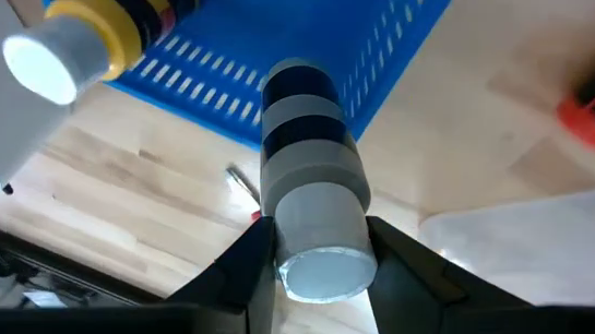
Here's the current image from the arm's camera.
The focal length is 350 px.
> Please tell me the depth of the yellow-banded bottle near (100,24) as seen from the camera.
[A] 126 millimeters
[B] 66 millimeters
A
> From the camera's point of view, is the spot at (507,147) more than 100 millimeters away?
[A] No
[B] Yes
B
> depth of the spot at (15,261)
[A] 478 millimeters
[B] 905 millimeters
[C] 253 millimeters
A
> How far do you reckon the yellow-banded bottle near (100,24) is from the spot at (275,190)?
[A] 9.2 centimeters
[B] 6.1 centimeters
A
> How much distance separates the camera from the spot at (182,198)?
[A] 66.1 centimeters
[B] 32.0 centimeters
B
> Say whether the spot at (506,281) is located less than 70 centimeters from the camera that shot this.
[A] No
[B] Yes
B
